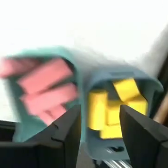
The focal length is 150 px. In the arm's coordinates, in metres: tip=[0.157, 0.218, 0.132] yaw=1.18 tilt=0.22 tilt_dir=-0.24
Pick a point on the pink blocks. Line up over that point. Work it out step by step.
Pink blocks: at (42, 86)
Going straight down, the gripper lands at: (92, 44)
Error right in the picture ≈ -0.073 m
Error up in the picture ≈ -0.048 m
Picture right, in the arm's axes = (cos(yaw), sin(yaw)) = (cos(1.18), sin(1.18)) = (0.381, 0.925)
Picture up, in the arm's axes = (-sin(yaw), cos(yaw)) = (-0.925, 0.381)
Move = error right · picture right + error up · picture up = -0.073 · (0.381, 0.925) + (-0.048) · (-0.925, 0.381) = (0.017, -0.086) m
New position = tip + move = (0.157, 0.218) + (0.017, -0.086) = (0.174, 0.132) m
Length of the move = √(0.017² + (-0.086)²) = 0.088 m
Lined up to begin with (within 0.02 m)? 0.088 ≥ 0.02, so no
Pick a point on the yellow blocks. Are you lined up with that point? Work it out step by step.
Yellow blocks: at (109, 112)
Going straight down, the gripper lands at: (92, 44)
Error right in the picture ≈ 0.023 m
Error up in the picture ≈ -0.079 m
Picture right, in the arm's axes = (cos(yaw), sin(yaw)) = (cos(1.18), sin(1.18)) = (0.381, 0.925)
Picture up, in the arm's axes = (-sin(yaw), cos(yaw)) = (-0.925, 0.381)
Move = error right · picture right + error up · picture up = 0.023 · (0.381, 0.925) + (-0.079) · (-0.925, 0.381) = (0.082, -0.009) m
New position = tip + move = (0.157, 0.218) + (0.082, -0.009) = (0.239, 0.209) m
Length of the move = √(0.082² + (-0.009)²) = 0.082 m
Lined up (within 0.02 m)? 0.082 ≥ 0.02, so no
